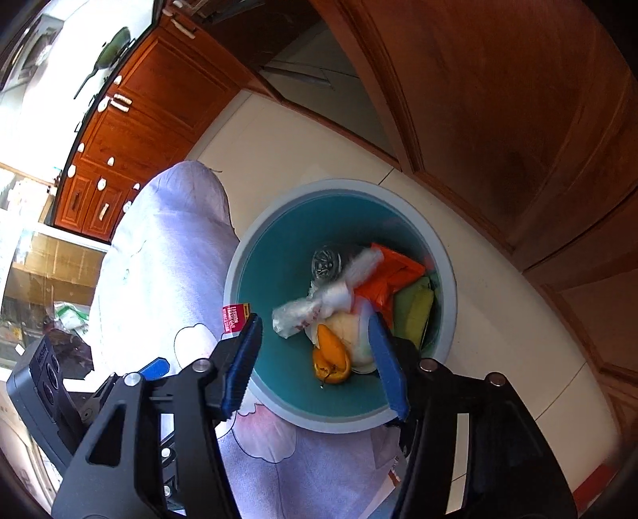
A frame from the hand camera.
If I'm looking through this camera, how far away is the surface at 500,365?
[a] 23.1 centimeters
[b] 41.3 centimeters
[b] 41.3 centimeters
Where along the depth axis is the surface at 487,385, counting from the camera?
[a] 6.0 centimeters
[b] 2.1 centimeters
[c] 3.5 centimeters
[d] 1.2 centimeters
[a] 6.0 centimeters
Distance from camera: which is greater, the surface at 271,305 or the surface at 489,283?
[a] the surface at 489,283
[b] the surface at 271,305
[a] the surface at 489,283
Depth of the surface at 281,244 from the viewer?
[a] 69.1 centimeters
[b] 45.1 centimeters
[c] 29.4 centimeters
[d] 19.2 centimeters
[c] 29.4 centimeters
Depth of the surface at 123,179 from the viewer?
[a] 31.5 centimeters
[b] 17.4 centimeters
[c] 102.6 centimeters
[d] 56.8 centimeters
[c] 102.6 centimeters
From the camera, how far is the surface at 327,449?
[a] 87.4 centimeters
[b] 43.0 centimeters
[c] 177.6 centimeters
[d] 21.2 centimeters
[d] 21.2 centimeters
